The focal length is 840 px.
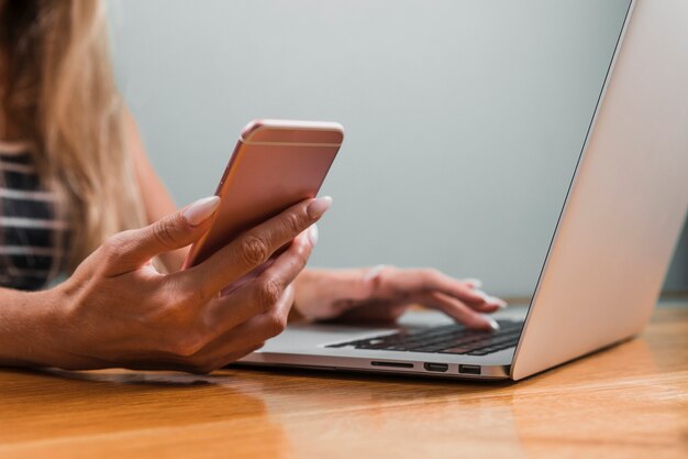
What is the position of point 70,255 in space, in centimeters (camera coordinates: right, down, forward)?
(-45, 4, 138)

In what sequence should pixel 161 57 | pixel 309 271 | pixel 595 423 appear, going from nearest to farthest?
pixel 595 423
pixel 309 271
pixel 161 57

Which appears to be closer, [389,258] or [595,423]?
[595,423]

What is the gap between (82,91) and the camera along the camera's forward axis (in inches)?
57.2

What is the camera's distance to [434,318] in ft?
3.98

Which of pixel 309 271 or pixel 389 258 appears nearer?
pixel 309 271

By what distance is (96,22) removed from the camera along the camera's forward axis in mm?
1479

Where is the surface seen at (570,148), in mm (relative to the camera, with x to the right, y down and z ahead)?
(570, -204, 2115)

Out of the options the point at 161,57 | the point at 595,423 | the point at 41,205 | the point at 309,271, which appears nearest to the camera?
the point at 595,423

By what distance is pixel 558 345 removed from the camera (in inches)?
27.6

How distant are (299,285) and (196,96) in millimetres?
859

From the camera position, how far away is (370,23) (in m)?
2.00

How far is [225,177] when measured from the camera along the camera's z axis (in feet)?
1.92

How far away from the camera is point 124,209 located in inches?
55.5

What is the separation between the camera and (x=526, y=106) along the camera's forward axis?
209 centimetres

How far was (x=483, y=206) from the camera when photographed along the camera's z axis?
6.64 ft

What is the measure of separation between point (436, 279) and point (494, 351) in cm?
31

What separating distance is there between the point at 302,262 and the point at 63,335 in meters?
0.20

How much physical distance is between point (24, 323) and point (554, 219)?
61.2 inches

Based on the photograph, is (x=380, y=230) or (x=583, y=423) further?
(x=380, y=230)

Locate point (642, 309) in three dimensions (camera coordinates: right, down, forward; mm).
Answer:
(357, 96, 1006)

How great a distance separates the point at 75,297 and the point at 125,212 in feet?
2.56

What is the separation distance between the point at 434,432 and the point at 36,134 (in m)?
1.12
